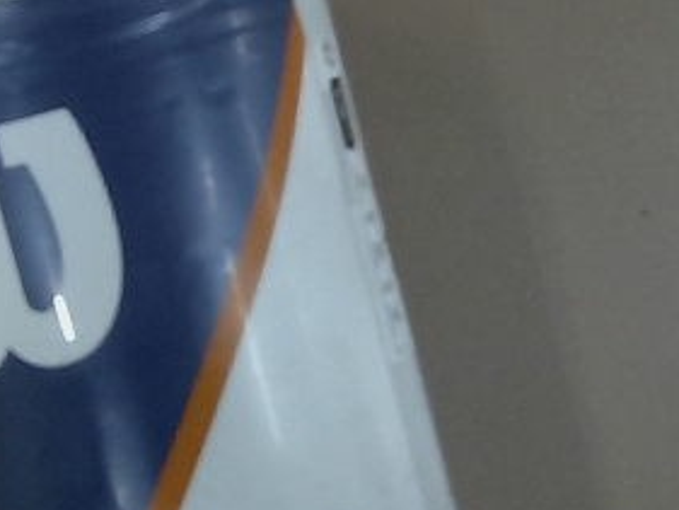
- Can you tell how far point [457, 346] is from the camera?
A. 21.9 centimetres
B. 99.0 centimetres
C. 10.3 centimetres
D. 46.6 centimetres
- A.
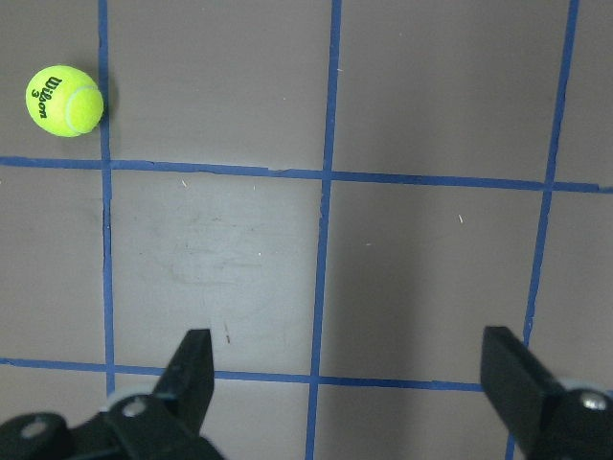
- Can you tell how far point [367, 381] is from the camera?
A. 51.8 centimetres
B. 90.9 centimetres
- A.
